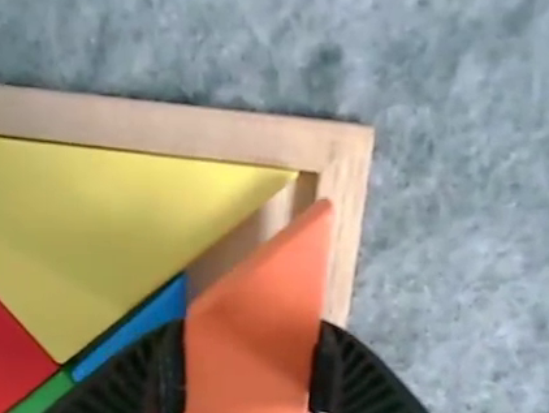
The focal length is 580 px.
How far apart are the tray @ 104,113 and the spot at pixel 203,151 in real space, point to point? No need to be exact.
Around 2 centimetres.
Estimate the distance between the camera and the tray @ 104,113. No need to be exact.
Close to 12 centimetres.
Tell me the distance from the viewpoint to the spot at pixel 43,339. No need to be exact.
13 centimetres or so.
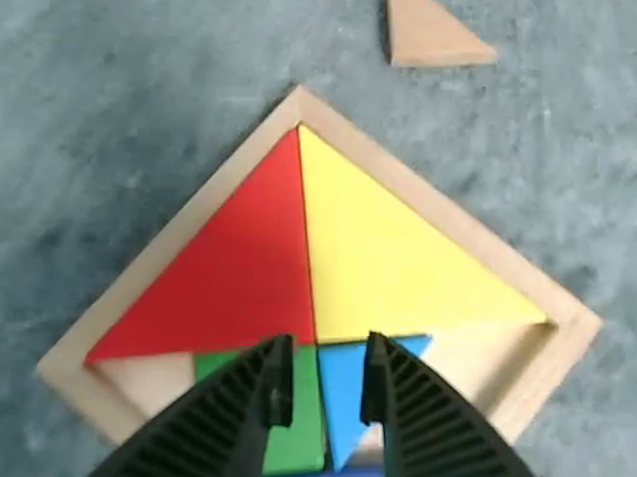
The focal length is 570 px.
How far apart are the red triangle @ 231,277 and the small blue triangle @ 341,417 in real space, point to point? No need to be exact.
Around 5 centimetres.
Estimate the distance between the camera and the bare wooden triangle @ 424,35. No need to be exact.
Close to 19 centimetres.
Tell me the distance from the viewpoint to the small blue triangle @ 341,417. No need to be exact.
16 centimetres or so.
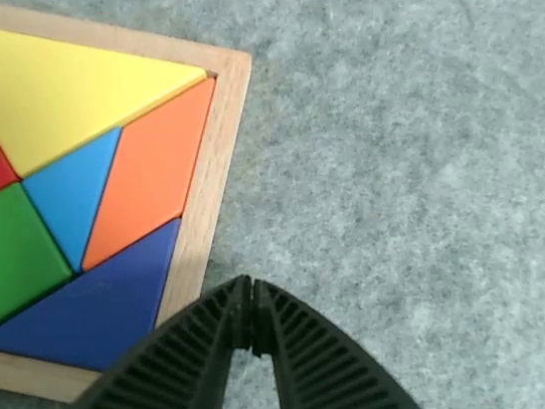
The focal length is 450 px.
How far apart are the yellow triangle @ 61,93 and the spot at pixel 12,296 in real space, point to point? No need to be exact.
Around 7 centimetres.
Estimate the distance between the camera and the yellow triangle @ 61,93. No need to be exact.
Close to 15 centimetres.
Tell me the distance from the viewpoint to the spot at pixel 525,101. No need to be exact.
17 centimetres or so.
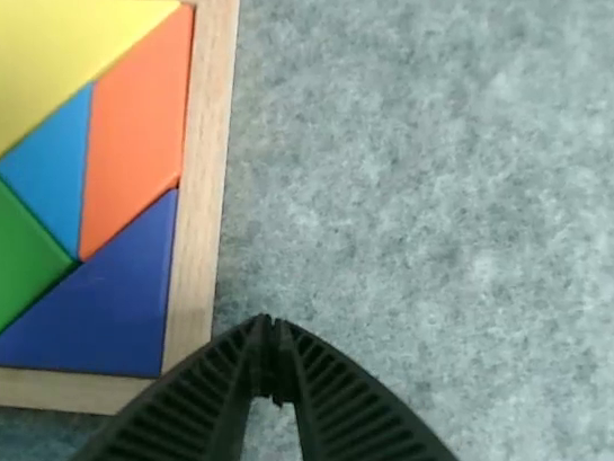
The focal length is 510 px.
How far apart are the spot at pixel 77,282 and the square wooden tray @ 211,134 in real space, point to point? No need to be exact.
Around 5 centimetres.
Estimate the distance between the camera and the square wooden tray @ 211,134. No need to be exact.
Close to 14 centimetres.
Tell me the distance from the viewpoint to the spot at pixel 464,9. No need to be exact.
14 centimetres or so.
